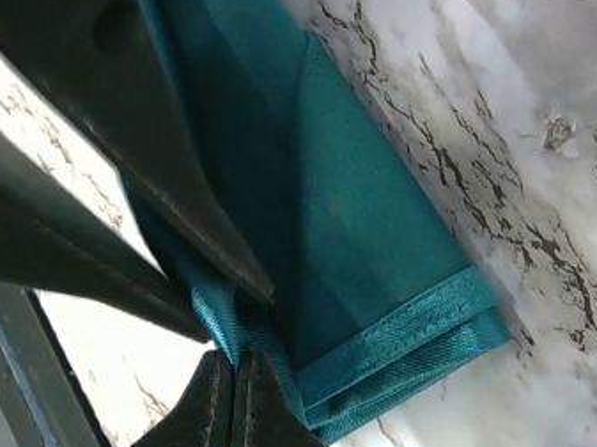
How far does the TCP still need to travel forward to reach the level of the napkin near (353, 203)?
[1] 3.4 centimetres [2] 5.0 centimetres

[1] 3.4 centimetres

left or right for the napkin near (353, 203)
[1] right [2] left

[1] right

